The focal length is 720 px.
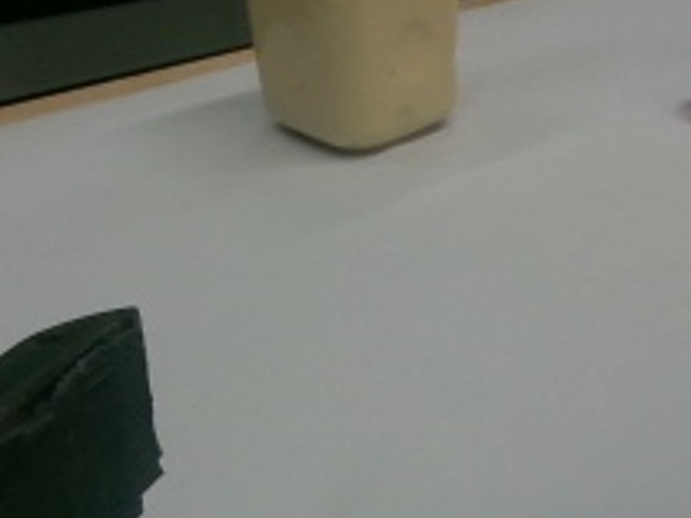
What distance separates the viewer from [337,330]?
0.802 feet

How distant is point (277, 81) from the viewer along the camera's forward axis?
374 mm

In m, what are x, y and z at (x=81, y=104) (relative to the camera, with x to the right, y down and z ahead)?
(-0.155, -0.091, 0.460)

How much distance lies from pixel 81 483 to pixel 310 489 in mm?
115

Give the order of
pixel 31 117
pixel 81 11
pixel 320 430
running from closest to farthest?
1. pixel 320 430
2. pixel 31 117
3. pixel 81 11

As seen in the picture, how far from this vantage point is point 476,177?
0.336 m

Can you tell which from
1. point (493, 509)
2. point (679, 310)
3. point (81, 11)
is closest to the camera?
point (493, 509)

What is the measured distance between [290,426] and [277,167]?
181 mm

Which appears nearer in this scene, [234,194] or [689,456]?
[689,456]

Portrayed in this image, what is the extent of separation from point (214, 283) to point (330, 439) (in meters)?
0.096

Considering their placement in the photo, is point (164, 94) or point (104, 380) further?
point (164, 94)

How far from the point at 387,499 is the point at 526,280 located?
0.110 meters

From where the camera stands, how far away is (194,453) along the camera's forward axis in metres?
0.202

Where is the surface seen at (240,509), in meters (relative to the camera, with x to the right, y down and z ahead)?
(-0.026, 0.063, 0.182)

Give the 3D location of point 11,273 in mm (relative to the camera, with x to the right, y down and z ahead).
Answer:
(-126, 7, 294)

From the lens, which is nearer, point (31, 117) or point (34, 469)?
point (34, 469)

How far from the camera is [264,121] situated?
419mm

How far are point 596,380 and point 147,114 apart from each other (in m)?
0.318

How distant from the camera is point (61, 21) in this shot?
1.801m

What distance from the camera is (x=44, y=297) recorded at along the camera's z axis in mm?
278

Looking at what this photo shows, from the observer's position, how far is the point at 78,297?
27.6 centimetres

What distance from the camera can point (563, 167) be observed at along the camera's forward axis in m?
0.339

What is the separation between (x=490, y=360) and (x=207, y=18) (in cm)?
203.4
